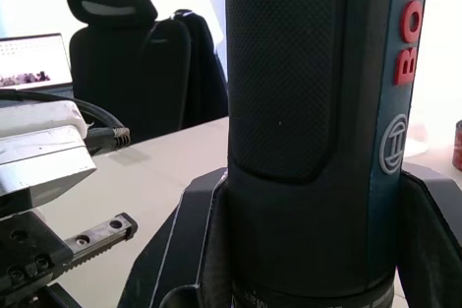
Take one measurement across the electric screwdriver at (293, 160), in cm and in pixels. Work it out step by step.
Real size ≈ 3.3 cm
Edges: (229, 160), (401, 160)
Size in pixels = 401 - 229 = 172 px
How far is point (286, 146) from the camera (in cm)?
6.9
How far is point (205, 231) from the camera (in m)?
0.068
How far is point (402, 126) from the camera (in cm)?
7.0
